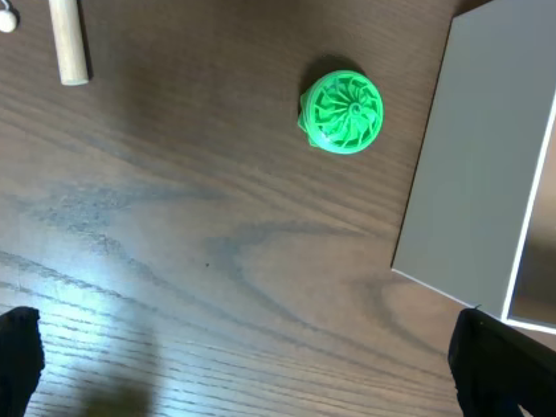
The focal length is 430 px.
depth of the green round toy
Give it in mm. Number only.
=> 264
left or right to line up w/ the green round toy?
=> right
